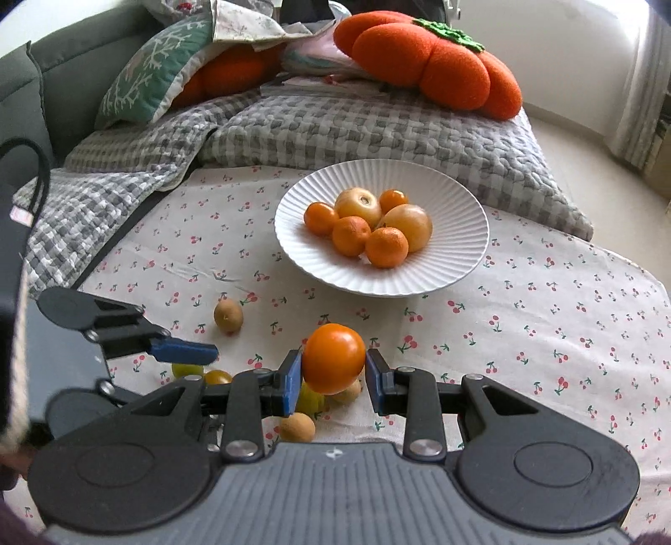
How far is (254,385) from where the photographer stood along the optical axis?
87 millimetres

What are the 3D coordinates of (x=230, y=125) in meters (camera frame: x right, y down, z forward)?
(-0.167, -0.259, 0.442)

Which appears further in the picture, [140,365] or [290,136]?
[290,136]

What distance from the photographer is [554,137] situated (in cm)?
145.7

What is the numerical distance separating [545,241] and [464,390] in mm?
339

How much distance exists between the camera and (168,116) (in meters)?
0.494

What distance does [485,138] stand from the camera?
37.0 centimetres

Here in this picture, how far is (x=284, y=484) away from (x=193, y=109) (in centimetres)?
62.6

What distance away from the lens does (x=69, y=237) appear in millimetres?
313

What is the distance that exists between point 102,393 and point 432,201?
1.132ft

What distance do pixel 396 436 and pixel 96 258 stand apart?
0.425m

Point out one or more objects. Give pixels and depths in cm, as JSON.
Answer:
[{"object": "orange tomato", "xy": [334, 359], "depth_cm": 13.4}, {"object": "cherry-print cloth", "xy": [545, 336], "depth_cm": 24.9}]

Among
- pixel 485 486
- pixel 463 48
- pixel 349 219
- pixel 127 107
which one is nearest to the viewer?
pixel 485 486

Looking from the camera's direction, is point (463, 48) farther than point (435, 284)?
Yes

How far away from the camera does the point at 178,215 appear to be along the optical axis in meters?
0.393

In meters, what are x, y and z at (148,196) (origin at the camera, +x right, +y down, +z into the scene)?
(-0.281, -0.134, 0.403)

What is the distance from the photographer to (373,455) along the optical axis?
0.181 ft

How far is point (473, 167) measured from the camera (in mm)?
356
